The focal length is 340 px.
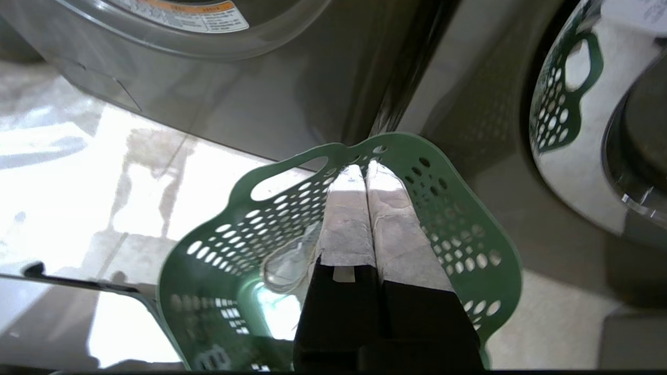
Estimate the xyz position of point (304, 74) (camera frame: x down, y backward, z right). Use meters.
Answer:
(-0.147, -0.449, -0.036)

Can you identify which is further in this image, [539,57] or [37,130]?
[37,130]

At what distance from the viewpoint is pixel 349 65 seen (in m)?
0.411

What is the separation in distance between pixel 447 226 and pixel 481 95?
208 millimetres

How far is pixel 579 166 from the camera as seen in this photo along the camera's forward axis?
34.9cm

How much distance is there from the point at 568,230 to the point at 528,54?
0.330 meters

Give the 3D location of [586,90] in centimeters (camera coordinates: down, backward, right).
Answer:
(-7.8, -26.9, 20.4)

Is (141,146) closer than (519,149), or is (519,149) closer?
(519,149)

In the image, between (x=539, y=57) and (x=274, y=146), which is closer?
(x=539, y=57)

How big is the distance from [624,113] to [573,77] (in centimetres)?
6.0

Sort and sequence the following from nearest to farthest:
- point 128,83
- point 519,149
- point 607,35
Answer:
point 607,35 < point 519,149 < point 128,83

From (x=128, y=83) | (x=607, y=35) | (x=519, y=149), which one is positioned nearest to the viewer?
(x=607, y=35)

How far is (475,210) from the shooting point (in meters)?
0.427

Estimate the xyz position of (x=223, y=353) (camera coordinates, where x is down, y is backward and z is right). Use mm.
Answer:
(210, -432, -138)

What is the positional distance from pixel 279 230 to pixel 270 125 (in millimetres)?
187

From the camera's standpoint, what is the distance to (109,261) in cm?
64.3

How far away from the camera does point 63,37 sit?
0.549m

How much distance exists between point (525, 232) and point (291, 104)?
429 mm

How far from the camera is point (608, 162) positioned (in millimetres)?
325

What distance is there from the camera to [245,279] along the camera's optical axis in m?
0.633

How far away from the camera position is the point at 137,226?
67.0 centimetres

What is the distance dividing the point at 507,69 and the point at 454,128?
113 millimetres

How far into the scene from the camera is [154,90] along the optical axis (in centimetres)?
60.9
